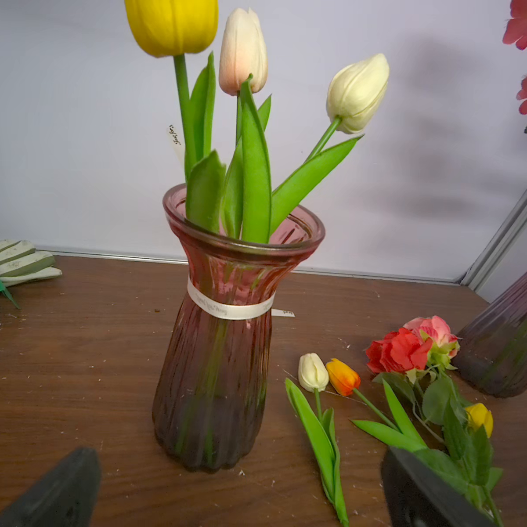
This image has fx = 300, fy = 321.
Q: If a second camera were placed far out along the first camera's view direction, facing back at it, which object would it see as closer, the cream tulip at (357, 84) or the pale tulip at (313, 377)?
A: the pale tulip
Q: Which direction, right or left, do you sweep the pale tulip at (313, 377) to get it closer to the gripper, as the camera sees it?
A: left
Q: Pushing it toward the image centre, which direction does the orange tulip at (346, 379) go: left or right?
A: left
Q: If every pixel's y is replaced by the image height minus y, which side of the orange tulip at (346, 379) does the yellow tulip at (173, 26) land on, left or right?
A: left
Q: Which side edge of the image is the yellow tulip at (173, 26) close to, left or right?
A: left
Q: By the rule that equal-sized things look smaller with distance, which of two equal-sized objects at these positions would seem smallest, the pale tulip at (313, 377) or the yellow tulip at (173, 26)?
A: the pale tulip
